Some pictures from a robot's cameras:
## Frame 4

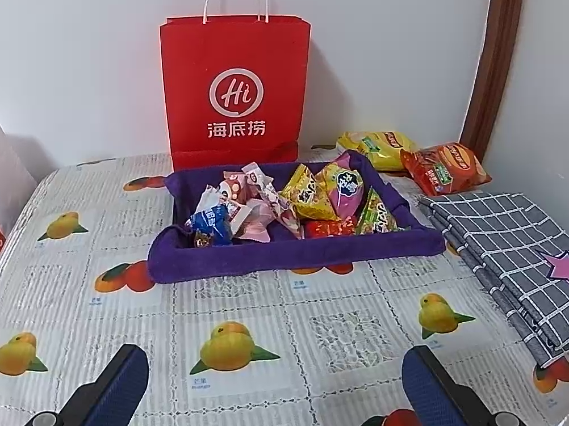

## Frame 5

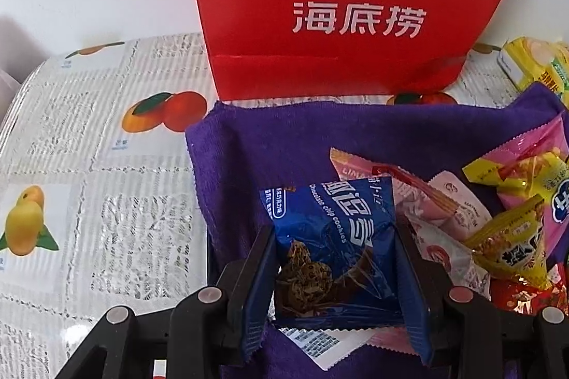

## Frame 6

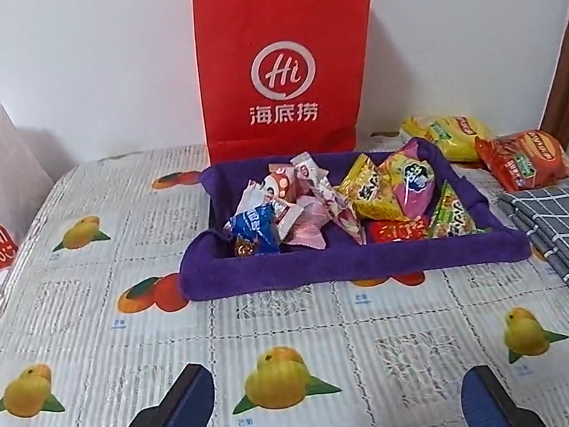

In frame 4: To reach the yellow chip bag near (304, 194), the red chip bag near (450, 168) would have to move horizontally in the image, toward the left.
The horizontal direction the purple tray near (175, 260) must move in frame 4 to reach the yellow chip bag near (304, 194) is right.
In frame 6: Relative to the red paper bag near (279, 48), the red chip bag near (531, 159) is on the right in the image.
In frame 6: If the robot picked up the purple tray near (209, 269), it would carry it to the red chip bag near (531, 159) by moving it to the right in the frame.
